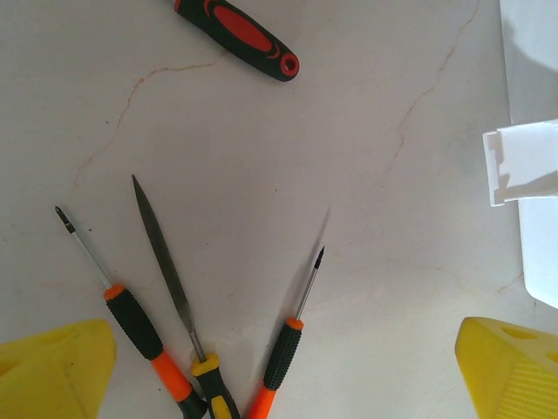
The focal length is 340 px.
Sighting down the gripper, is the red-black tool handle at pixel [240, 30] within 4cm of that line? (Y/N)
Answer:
N
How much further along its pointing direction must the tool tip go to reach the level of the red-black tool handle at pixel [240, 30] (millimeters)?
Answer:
About 116mm
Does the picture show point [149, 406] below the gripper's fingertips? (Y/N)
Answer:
Y
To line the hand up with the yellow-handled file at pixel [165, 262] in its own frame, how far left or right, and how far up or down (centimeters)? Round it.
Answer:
Left by 7cm, down by 4cm
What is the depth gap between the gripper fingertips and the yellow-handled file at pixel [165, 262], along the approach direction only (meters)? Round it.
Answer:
About 0.09m
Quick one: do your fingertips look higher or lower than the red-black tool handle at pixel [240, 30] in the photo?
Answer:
Lower
